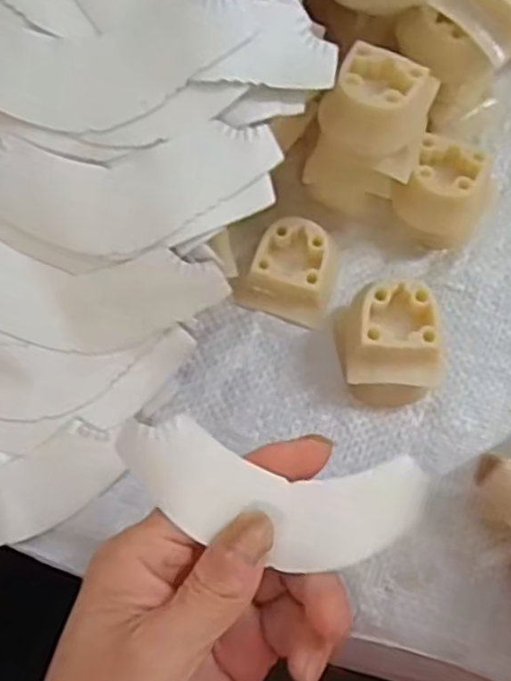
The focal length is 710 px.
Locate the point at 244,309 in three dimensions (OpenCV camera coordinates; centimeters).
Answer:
(-0.5, -1.3, 31.1)

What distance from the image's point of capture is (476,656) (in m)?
0.259

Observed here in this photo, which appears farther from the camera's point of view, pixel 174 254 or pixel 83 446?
pixel 83 446

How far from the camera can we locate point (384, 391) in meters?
0.294

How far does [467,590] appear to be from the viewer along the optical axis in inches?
10.48

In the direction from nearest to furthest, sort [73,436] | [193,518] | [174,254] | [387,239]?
[193,518]
[174,254]
[73,436]
[387,239]

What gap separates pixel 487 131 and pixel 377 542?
0.687 feet

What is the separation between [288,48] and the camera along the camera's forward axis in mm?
253

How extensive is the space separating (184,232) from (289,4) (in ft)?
0.280

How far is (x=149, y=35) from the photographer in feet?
0.831

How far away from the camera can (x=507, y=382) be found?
0.297m

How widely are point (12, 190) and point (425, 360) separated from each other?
0.551 ft

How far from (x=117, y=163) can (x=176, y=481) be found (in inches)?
4.54

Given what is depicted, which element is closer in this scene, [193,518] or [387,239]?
[193,518]

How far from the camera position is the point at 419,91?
0.892 ft

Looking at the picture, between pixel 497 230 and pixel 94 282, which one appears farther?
pixel 497 230

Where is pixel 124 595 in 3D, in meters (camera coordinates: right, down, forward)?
(-0.039, 0.077, 0.207)

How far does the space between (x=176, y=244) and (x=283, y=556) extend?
0.371ft

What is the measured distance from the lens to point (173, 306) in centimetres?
26.1

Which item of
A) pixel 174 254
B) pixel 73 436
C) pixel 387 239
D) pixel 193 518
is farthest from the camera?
pixel 387 239

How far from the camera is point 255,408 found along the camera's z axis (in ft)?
0.962

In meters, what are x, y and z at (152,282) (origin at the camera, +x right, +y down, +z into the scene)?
(-0.037, -0.021, 0.257)

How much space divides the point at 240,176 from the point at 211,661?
0.165 meters
